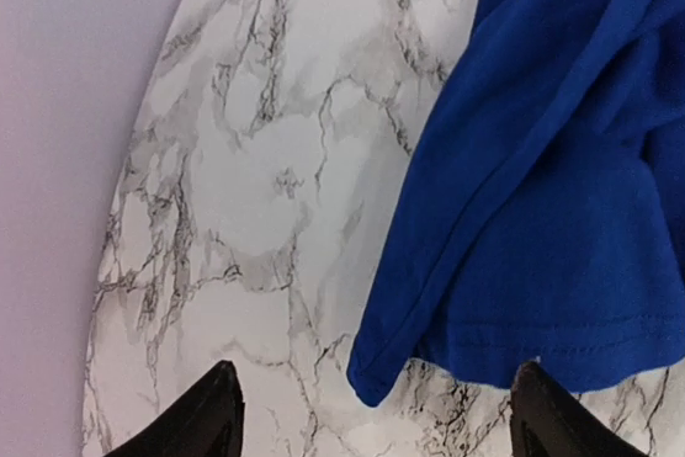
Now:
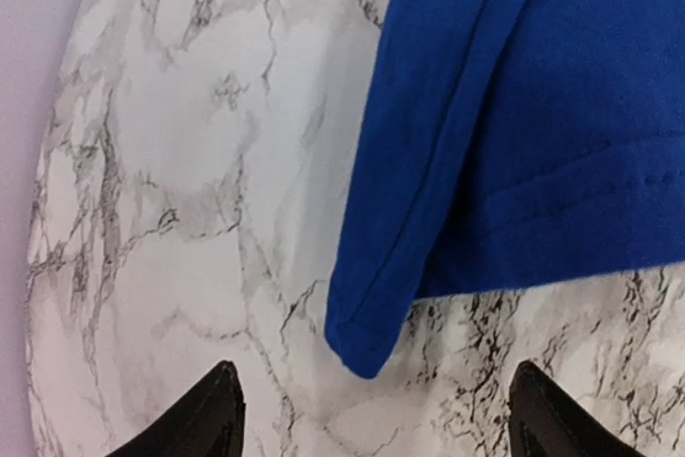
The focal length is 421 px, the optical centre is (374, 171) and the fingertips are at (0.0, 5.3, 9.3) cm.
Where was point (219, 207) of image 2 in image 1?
[276, 270]
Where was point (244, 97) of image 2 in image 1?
[300, 190]
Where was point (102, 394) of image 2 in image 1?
[159, 394]
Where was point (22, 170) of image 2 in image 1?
[99, 202]
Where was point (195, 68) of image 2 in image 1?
[260, 156]
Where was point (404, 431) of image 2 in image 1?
[395, 446]
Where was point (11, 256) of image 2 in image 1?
[83, 273]
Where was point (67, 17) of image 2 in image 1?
[141, 77]
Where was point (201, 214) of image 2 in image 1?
[260, 273]
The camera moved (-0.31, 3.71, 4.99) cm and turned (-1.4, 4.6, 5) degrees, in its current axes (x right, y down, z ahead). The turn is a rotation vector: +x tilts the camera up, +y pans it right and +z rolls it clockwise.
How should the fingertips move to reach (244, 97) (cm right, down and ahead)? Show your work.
Match in image 1: (300, 190)
Lens distortion: small
Corrected for the turn = (300, 190) rotated by (1.4, -4.6, -5) degrees = (266, 188)
Shift in y = 188 - 97 = 91 px
Pixels from centre = 188 - 171 = 17 px
Depth = (focal length · move down - pixels from centre · move ahead) / shift = (421 · 3.71 - 17 · 4.99) / 91 = (1561.91 - 84.83) / 91 = 1477.08 / 91 = 16.2 cm
Right of the camera ≈ -5.3 cm
Down from the camera ≈ -3.0 cm
From the fingertips = (right, down, depth) - fingertips = (-5.3, -3.0, 16.2) - (0.0, 5.3, 9.3) = (-5.3, -8.3, 6.9) cm
Would closing now pinch that exact spot? no
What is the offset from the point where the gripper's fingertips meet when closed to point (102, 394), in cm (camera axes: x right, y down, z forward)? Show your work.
Match in image 1: (159, 394)
Lens distortion: too large to triangulate
Estimated depth ≈ 17.2 cm
Right of the camera ≈ -14.7 cm
Down from the camera ≈ 12.1 cm
From the fingertips = (right, down, depth) - fingertips = (-14.7, 12.1, 17.2) - (0.0, 5.3, 9.3) = (-14.7, 6.8, 7.9) cm
Would closing now pinch that exact spot? no
